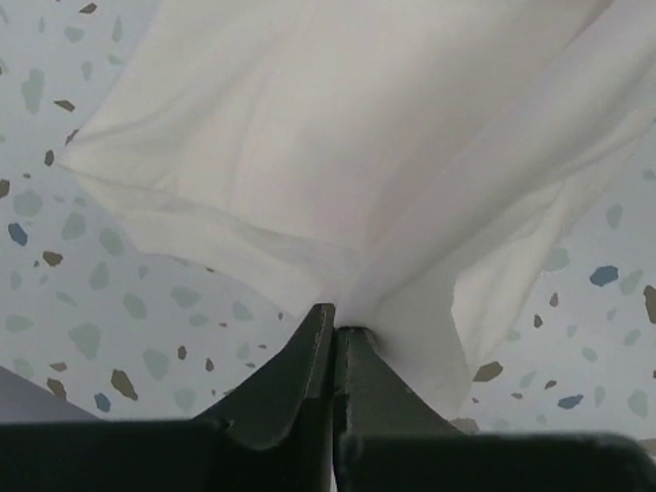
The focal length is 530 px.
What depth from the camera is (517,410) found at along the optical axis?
33.1cm

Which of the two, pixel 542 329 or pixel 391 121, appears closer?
pixel 391 121

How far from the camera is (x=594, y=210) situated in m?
0.279

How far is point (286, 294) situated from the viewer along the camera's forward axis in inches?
13.09

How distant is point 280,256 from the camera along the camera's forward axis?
324mm

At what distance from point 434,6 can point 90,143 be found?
21.3cm

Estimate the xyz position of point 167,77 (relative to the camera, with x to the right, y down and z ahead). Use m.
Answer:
(-0.090, -0.095, 0.299)

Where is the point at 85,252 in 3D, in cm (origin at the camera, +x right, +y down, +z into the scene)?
(-15.6, 0.4, 35.0)

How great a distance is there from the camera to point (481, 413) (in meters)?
0.337

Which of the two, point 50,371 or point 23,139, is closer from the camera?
point 23,139

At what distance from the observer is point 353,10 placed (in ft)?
0.878

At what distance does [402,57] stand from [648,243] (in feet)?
0.560

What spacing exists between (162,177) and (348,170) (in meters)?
0.113

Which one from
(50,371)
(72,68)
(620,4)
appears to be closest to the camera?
(620,4)

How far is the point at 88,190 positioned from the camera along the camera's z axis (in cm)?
33.4

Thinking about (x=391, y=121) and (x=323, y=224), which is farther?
(x=323, y=224)

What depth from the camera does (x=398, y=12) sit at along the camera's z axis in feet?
0.865

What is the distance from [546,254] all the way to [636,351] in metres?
0.089

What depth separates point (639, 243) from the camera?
0.918 ft

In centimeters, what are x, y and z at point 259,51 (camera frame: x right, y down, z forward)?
(-3.7, -10.5, 28.4)

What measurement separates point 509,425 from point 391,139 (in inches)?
7.88

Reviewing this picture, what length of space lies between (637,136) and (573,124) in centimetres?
5.0

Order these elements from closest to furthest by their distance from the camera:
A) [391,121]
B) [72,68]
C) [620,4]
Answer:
[620,4], [391,121], [72,68]
